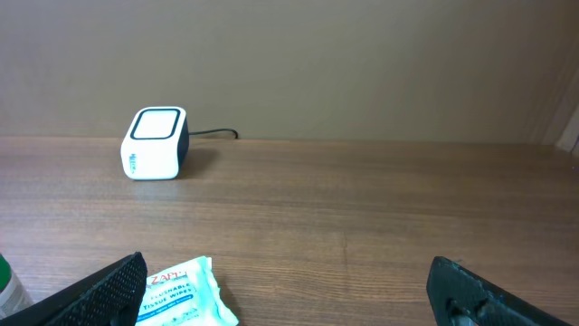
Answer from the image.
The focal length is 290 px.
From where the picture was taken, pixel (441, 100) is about 58 cm away.
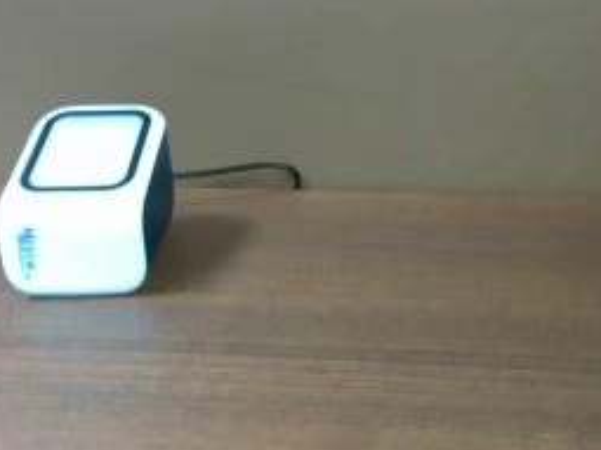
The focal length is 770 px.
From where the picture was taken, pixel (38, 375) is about 44 cm away.
